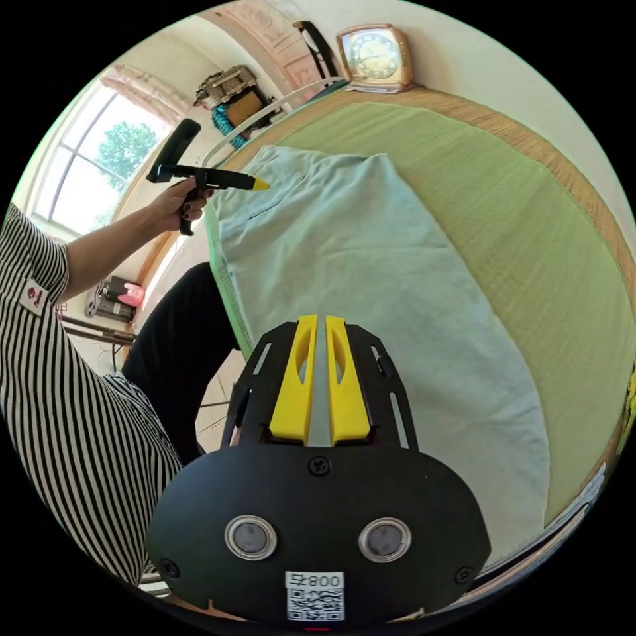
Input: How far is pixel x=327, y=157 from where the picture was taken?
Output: about 306 millimetres
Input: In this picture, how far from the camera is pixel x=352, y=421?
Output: about 63 millimetres
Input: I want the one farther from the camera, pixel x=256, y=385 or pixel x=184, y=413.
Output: pixel x=184, y=413
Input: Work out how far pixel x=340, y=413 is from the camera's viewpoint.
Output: about 66 millimetres
